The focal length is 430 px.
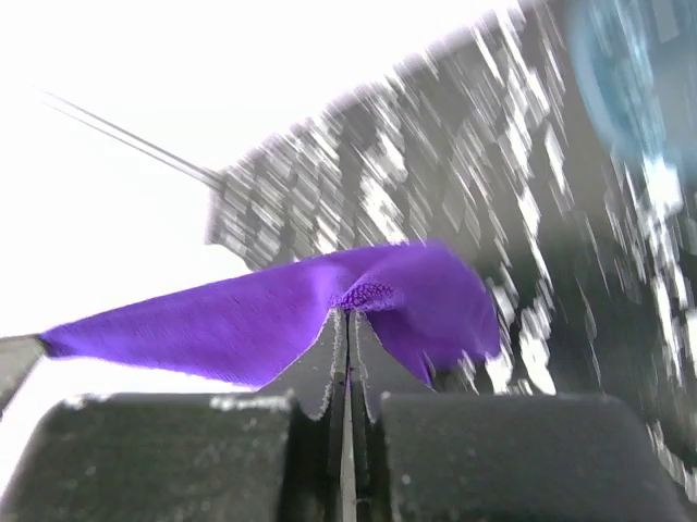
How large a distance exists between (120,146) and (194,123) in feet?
0.575

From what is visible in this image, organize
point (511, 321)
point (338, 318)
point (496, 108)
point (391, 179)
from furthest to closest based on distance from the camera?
1. point (391, 179)
2. point (496, 108)
3. point (511, 321)
4. point (338, 318)

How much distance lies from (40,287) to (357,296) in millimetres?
825

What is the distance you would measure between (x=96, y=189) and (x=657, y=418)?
96.8 centimetres

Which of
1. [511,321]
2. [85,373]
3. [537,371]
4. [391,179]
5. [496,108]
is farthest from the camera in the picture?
[85,373]

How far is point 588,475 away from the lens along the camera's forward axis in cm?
3.0

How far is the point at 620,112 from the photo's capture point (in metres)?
0.475

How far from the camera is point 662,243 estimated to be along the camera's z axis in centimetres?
41.0

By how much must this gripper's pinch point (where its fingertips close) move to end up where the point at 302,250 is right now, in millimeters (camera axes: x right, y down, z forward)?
(-90, -47, 624)

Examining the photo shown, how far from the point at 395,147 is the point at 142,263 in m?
0.588

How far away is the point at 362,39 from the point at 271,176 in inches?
14.11

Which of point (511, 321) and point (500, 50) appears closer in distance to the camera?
point (511, 321)

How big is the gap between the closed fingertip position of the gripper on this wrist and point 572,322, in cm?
37.2

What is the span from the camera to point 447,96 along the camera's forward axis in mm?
668

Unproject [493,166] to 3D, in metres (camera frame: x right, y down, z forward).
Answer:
(0.188, -0.132, 0.566)

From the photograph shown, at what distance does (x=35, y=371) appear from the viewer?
0.274 metres

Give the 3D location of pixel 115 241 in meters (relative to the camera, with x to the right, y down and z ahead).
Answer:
(-0.486, -0.049, 0.869)

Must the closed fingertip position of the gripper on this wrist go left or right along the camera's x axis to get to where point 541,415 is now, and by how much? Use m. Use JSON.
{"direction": "right", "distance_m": 0.016}

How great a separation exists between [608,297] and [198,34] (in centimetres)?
69.7

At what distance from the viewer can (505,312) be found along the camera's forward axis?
48.9 centimetres

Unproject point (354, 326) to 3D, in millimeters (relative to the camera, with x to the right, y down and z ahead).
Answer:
(0, 18, 127)

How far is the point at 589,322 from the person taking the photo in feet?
1.407

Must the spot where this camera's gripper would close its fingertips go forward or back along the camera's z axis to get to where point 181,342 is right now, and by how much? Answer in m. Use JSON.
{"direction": "forward", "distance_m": 0.101}

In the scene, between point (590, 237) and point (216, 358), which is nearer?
point (216, 358)

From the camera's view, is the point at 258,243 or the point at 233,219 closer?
the point at 258,243

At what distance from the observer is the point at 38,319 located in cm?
74.5

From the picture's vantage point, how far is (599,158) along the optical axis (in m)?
0.478
